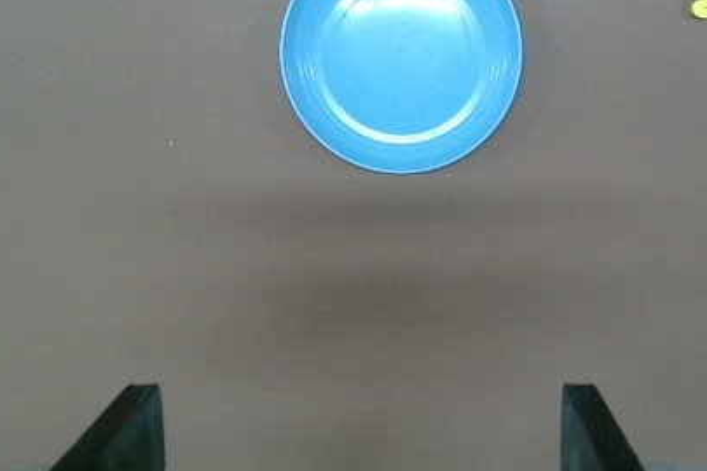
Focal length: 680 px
> How far vertically does the blue plate at <402, 51> sit from the gripper's forward line, in the gripper's own frame?
[1] 10.4 centimetres down
[2] 10.4 centimetres up
[2] 10.4 centimetres up
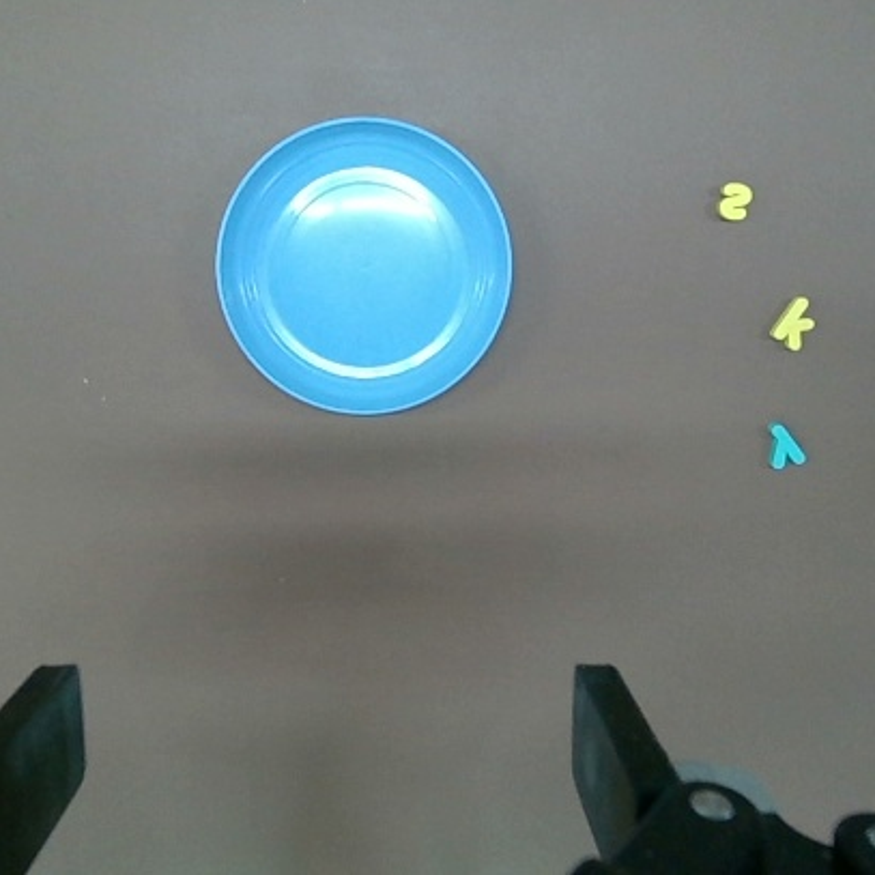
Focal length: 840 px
> How far vertically does the blue plate at <362, 263> sit from the gripper's forward line, in the gripper's own frame?
[1] 9.8 centimetres down
[2] 9.8 centimetres up
[2] 9.8 centimetres up
